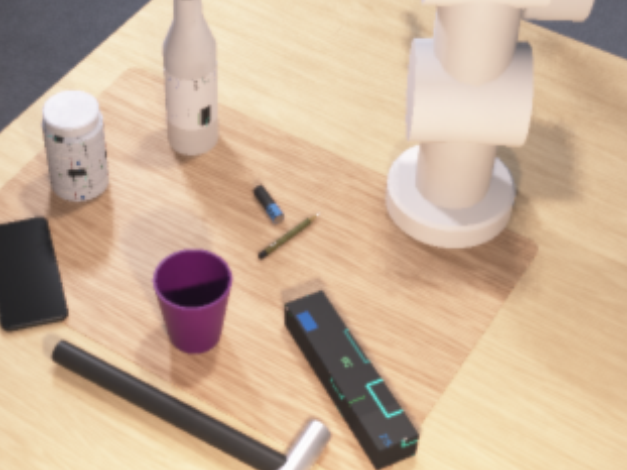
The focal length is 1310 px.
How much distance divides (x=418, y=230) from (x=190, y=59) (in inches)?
12.05

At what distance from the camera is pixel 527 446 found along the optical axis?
1.27 metres

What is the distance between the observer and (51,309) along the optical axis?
4.411 feet

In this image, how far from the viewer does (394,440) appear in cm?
122.7

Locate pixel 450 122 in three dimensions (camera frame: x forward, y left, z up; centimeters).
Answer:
(131.6, -13.4, 11.1)

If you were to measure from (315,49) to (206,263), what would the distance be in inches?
17.27

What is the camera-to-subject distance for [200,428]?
1.24 meters

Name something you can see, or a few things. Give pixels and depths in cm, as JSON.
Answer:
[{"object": "phone", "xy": [25, 275], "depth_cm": 137.4}, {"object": "cup", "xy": [192, 287], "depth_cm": 133.5}, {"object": "hammer", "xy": [208, 430], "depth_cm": 123.8}, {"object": "box", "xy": [351, 380], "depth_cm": 127.0}]

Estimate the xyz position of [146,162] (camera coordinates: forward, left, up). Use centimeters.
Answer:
(150.4, 19.3, 8.4)

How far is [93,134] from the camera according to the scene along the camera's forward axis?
1.39m

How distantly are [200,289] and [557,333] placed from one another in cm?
36.4

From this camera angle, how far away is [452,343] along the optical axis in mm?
1349

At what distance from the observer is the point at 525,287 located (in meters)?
1.40

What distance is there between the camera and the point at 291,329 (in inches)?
52.70
